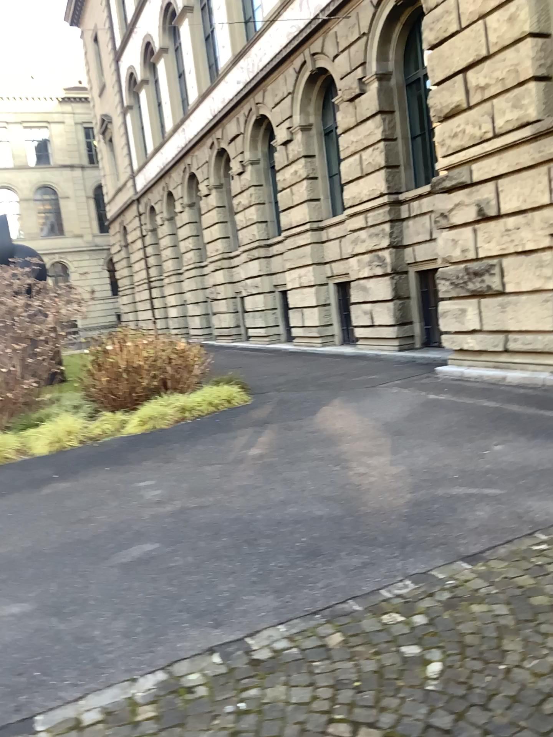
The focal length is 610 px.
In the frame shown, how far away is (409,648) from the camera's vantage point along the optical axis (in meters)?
2.62

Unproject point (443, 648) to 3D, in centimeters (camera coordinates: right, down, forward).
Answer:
(72, 123, 259)

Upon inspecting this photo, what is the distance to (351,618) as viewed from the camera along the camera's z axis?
292cm

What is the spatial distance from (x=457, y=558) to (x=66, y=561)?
8.34 ft

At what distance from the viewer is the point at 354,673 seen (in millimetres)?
2494

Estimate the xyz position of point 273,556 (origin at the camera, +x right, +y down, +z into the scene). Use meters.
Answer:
(-0.01, 1.21, 3.75)

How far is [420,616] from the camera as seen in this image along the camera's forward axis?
9.39 ft

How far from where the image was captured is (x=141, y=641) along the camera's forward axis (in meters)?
2.92

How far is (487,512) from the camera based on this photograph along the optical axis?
3.96 metres

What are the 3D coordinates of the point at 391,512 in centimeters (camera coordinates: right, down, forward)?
(80, 105, 418)

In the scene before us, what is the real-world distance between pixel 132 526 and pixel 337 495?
157 centimetres

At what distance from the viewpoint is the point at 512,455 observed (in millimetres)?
4992

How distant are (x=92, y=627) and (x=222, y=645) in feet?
2.44

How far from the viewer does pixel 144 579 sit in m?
3.65

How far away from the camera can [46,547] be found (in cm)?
443
